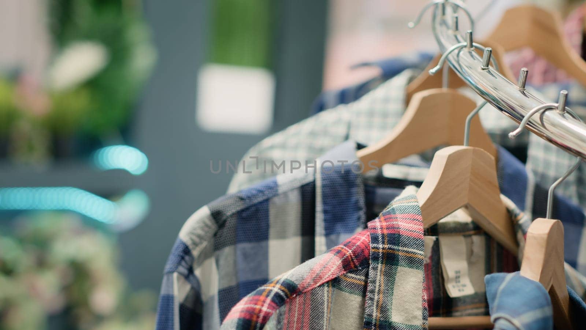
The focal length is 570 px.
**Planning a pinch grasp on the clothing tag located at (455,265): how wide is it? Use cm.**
2.8 centimetres.

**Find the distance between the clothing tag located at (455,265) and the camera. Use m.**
0.601 metres.

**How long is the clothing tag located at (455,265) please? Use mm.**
65 millimetres.

